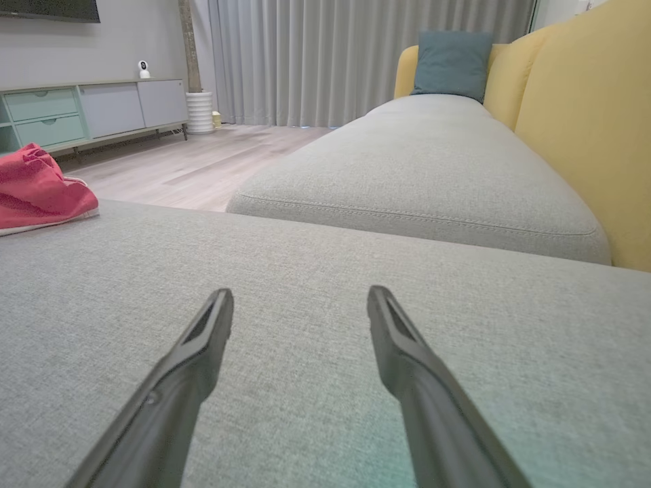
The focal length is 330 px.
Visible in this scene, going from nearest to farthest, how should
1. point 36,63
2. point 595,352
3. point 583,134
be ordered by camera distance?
point 595,352
point 583,134
point 36,63

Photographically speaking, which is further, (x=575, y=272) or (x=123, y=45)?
(x=123, y=45)

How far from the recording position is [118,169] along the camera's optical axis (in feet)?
6.653

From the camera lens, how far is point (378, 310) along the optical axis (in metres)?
0.096

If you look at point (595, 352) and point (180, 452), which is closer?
point (180, 452)

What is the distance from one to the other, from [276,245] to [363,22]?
3.611 m

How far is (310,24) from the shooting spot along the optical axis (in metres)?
3.348

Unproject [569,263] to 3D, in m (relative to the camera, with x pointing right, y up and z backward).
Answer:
(0.189, -0.015, -0.272)

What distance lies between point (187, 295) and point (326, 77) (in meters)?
3.723

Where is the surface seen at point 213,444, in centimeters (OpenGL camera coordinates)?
(-3.9, -7.1, -11.0)

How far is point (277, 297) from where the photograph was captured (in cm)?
19.2

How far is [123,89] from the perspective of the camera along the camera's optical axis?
7.484 feet

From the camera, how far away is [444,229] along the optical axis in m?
0.454

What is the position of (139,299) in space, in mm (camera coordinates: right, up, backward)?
(-110, -33, -187)

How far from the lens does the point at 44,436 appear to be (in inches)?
4.29

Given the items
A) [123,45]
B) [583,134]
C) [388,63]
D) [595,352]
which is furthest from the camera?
[388,63]

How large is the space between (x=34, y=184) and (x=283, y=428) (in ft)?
1.102

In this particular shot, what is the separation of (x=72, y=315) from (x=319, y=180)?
0.411 meters

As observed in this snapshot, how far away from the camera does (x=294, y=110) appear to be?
3708mm

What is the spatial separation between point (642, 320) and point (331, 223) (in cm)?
35.3

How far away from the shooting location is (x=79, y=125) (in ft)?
6.607

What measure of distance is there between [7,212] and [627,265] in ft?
2.280

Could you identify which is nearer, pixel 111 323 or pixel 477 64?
pixel 111 323
